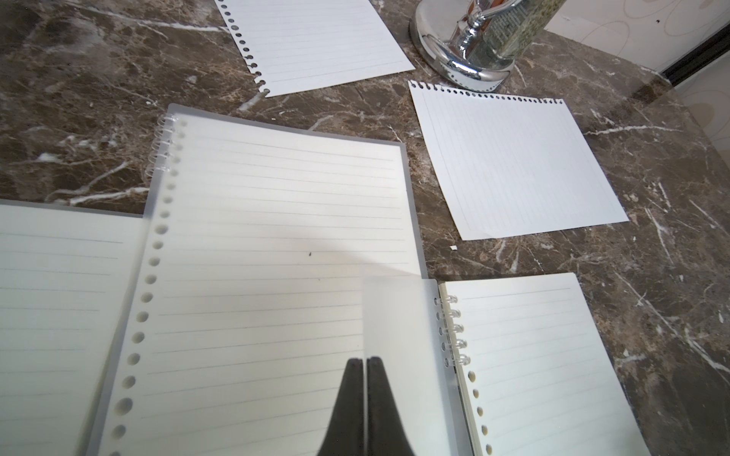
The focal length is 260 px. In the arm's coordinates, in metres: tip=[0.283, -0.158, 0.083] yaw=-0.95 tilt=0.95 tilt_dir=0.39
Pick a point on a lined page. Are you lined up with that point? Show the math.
Lined page: at (318, 43)
Spot straight below the gripper: (328, 366)
Gap right in the picture ~ -0.027 m
Gap up in the picture ~ 0.281 m
Picture right, in the arm's axes = (cos(yaw), sin(yaw)) = (cos(-0.95), sin(-0.95)) = (0.582, -0.813)
Picture up, in the arm's axes = (-sin(yaw), cos(yaw)) = (0.813, 0.582)
Move = gap right * picture right + gap up * picture up = -0.027 * (0.582, -0.813) + 0.281 * (0.813, 0.582) = (0.213, 0.185) m
Goal = tip + move = (0.283, -0.158) + (0.213, 0.185) = (0.496, 0.027) m
Distance to move = sqrt(0.213**2 + 0.185**2) = 0.282 m
Lined up (within 0.02 m)? 0.282 >= 0.02, so no
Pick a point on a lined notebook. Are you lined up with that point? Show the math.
Lined notebook: at (282, 211)
Spot straight below the gripper: (328, 366)
Gap right in the picture ~ -0.039 m
Gap up in the picture ~ 0.093 m
Picture right, in the arm's axes = (cos(yaw), sin(yaw)) = (cos(-0.95), sin(-0.95)) = (0.582, -0.813)
Picture up, in the arm's axes = (-sin(yaw), cos(yaw)) = (0.813, 0.582)
Move = gap right * picture right + gap up * picture up = -0.039 * (0.582, -0.813) + 0.093 * (0.813, 0.582) = (0.053, 0.086) m
Goal = tip + move = (0.283, -0.158) + (0.053, 0.086) = (0.336, -0.072) m
Distance to move = sqrt(0.053**2 + 0.086**2) = 0.101 m
Lined up (within 0.02 m)? 0.101 >= 0.02, so no
